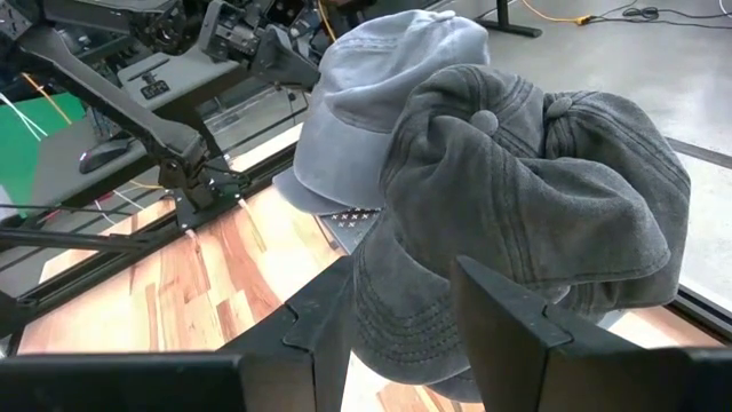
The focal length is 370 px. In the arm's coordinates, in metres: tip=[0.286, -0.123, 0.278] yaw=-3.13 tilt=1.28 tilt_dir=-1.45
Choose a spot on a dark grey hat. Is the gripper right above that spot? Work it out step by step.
Dark grey hat: at (536, 172)
Going straight down, the gripper lands: below the picture
Offset right in the picture ≈ 0.060 m
Offset up in the picture ≈ 0.078 m
Picture right, in the arm's axes = (cos(yaw), sin(yaw)) = (cos(-3.13), sin(-3.13)) = (-1.000, -0.012)
Picture up, in the arm's axes = (-sin(yaw), cos(yaw)) = (0.012, -1.000)
Move = offset right × picture right + offset up × picture up = 0.060 × (-1.000, -0.012) + 0.078 × (0.012, -1.000) = (-0.059, -0.079) m
New position = tip + move = (0.286, -0.123) + (-0.059, -0.079) = (0.227, -0.202) m
Distance to move = √((-0.059)² + (-0.079)²) = 0.099 m
Lined up (within 0.02 m)? 0.099 ≥ 0.02, so no
